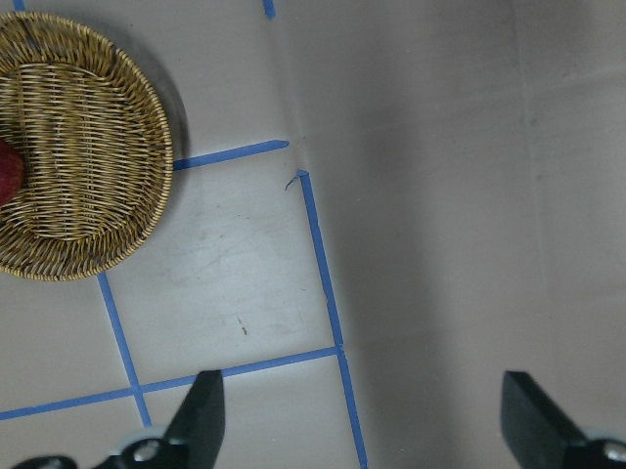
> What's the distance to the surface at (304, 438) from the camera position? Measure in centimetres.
Roughly 54.6 centimeters from the viewpoint.
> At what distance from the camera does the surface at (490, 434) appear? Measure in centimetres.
Maybe 55.2 centimeters.
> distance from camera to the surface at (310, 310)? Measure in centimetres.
I'd estimate 51.0 centimeters.
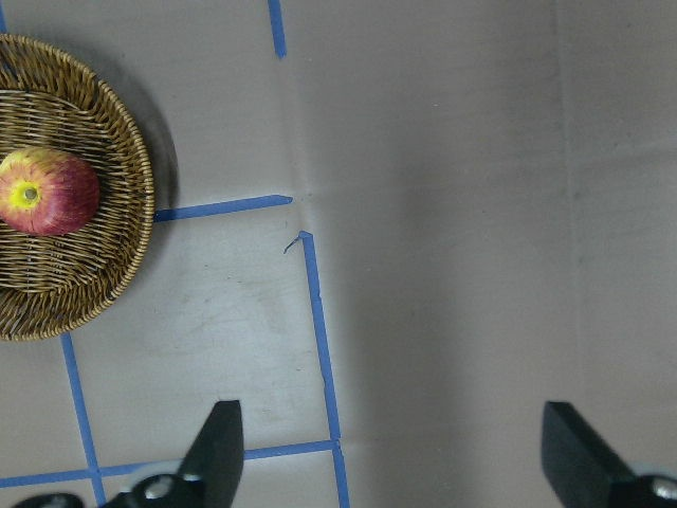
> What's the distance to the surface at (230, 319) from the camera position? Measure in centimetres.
Roughly 45.7 centimeters from the viewpoint.
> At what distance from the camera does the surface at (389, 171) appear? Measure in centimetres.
Maybe 43.5 centimeters.
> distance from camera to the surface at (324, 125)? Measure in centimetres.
I'd estimate 42.9 centimeters.
